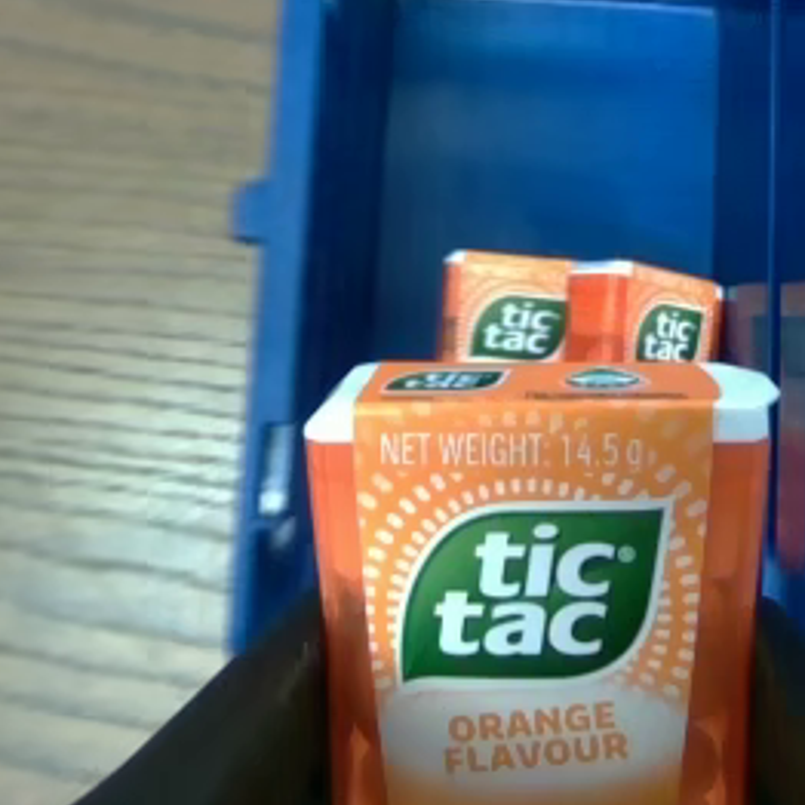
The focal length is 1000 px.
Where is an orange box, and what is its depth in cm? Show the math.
Pixel: (536, 496)
Endpoints: (324, 600), (754, 600)
Size in pixels = 754 - 324 = 430 px
Actual size: about 3.4 cm
Depth = focal length * actual size / size in pixels = 1000 * 3.4 / 430 = 7.9 cm
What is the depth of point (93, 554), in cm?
22.7
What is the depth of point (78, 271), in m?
0.236
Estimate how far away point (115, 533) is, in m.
0.228
